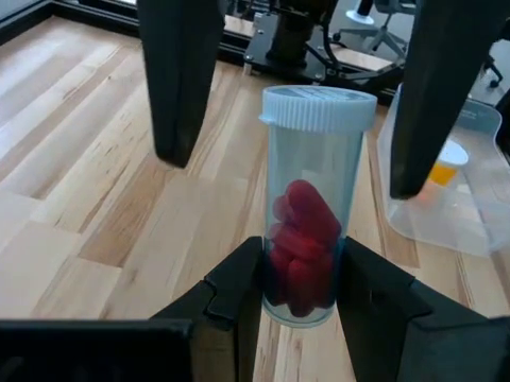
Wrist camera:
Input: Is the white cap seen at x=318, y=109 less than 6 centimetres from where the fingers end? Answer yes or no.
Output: Yes
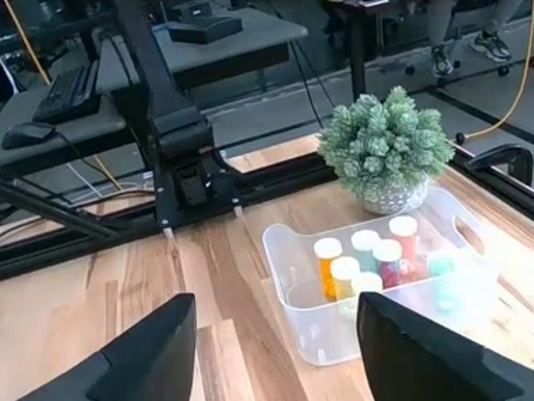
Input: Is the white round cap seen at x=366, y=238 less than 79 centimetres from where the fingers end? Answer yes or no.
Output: Yes
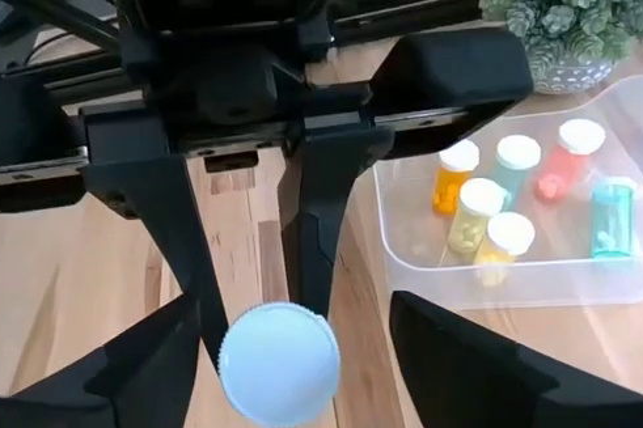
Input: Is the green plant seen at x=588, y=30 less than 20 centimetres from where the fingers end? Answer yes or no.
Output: No
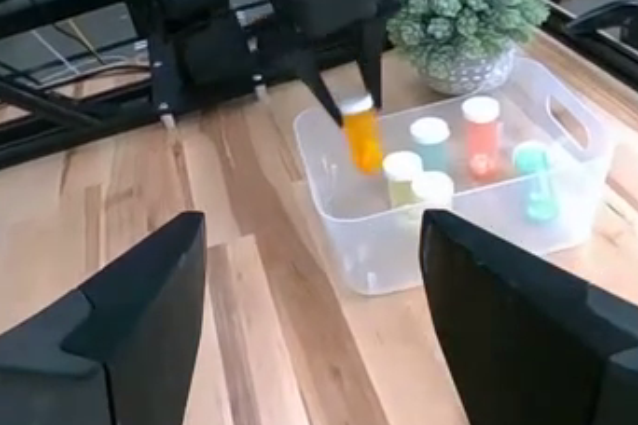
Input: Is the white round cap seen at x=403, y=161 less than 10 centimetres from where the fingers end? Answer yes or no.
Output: No
